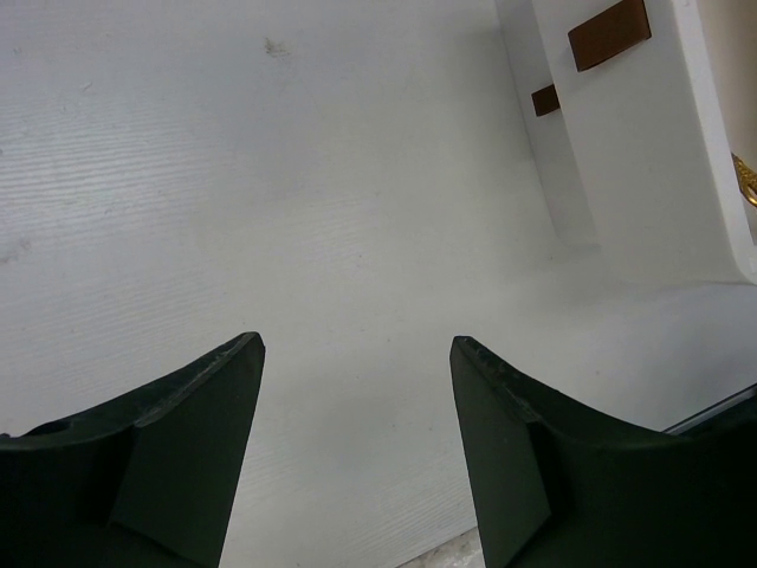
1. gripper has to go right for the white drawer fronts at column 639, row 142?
Yes
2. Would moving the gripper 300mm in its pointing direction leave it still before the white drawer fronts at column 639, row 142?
No
